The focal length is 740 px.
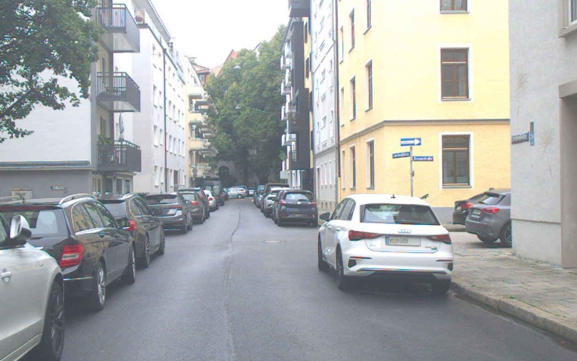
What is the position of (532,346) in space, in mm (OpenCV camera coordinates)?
(2474, 1610, 7656)

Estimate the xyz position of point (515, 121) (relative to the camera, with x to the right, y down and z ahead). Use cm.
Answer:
(473, -117, 1577)

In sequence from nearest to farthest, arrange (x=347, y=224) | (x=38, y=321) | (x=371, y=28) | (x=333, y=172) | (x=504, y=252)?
(x=38, y=321)
(x=347, y=224)
(x=504, y=252)
(x=371, y=28)
(x=333, y=172)

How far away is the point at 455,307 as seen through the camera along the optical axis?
10216 millimetres

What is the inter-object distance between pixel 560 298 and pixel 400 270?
2.24 metres

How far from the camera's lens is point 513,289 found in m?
11.1

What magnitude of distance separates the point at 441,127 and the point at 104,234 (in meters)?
22.8

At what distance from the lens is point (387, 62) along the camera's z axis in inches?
1176

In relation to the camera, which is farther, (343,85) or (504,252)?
(343,85)

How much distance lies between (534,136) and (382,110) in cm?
1586

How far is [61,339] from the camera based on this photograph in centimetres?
657

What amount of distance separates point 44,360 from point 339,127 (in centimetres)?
3669

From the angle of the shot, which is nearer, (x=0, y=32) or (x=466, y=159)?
(x=0, y=32)

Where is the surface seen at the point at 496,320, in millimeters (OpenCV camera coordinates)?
(2522, 1617, 9144)

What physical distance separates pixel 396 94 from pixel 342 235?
18.8 m

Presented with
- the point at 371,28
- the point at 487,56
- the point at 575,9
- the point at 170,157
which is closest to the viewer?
the point at 575,9

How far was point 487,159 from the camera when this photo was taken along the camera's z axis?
3010 centimetres

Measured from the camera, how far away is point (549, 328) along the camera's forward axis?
28.5ft

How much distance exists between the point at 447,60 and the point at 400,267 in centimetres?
2053

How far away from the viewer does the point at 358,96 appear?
1418 inches

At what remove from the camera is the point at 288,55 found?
72119 mm

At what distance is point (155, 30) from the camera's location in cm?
5708

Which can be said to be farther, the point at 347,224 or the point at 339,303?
the point at 347,224
